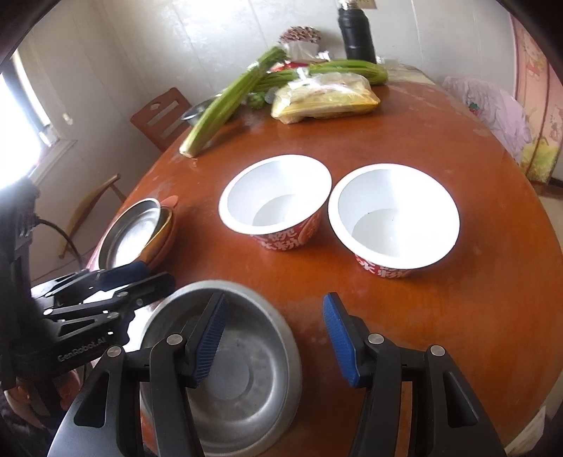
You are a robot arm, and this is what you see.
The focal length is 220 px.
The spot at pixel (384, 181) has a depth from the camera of 18 cm.
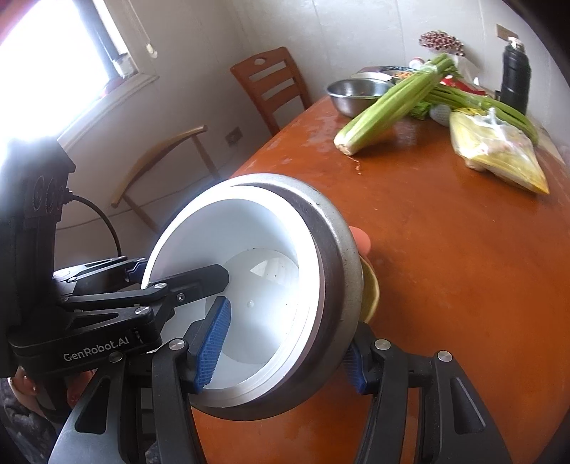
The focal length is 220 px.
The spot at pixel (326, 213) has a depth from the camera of 10 cm.
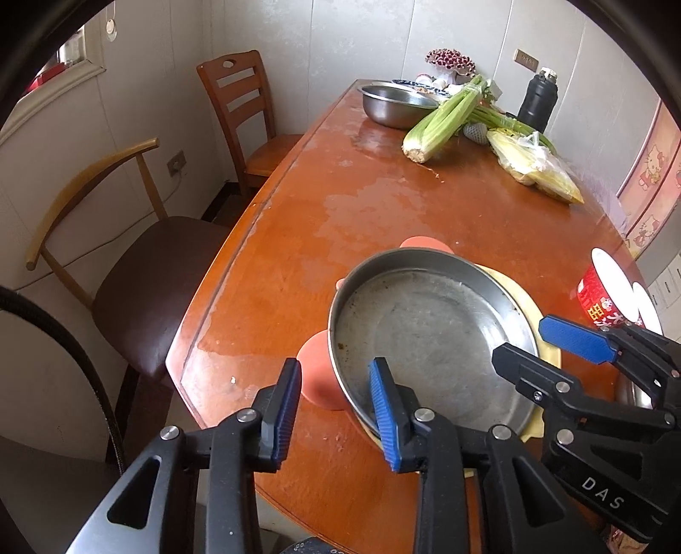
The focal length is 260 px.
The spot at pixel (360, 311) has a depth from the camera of 15 cm.
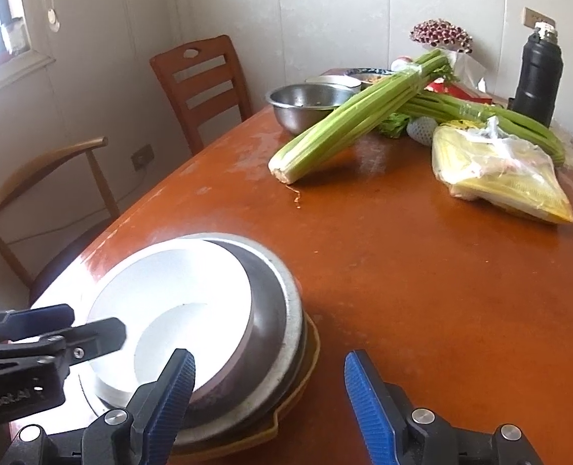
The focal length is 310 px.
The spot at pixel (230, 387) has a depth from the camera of 13 cm.
